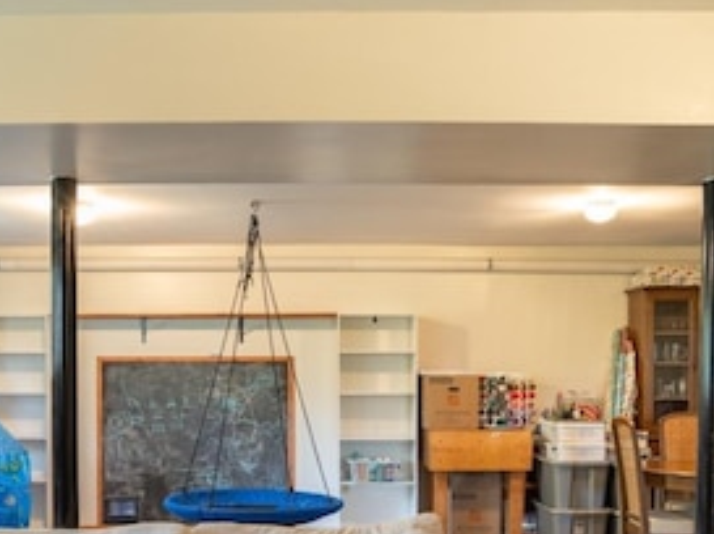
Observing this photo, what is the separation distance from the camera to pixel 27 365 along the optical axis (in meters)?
6.84

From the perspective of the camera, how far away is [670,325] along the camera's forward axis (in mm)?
7017

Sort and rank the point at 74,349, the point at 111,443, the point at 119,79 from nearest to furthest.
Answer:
the point at 119,79
the point at 74,349
the point at 111,443

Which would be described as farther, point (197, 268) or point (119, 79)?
point (197, 268)

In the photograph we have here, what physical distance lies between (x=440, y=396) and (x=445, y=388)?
0.25 feet

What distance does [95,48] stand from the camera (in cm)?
276

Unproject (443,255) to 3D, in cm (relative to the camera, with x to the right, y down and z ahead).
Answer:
(70, -6, 720)

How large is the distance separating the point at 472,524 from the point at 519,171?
394 cm

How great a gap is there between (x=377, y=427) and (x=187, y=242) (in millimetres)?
2239

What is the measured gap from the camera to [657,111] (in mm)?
2879

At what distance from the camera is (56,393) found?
3.38m

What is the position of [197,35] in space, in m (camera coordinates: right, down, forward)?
(-0.53, -0.73, 2.79)

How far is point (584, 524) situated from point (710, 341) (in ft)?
10.2

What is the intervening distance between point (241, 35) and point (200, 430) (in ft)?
14.8

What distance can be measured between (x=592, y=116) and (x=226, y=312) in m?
4.56

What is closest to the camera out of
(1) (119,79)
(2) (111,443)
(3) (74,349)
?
(1) (119,79)

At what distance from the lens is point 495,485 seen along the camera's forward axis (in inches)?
262

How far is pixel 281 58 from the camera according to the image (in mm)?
2783

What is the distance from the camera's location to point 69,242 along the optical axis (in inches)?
137

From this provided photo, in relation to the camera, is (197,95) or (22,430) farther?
(22,430)

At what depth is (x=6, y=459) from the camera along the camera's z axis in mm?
4660

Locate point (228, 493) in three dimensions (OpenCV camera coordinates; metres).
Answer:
(-0.74, 1.31, 4.58)

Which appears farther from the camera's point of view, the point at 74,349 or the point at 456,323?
the point at 456,323
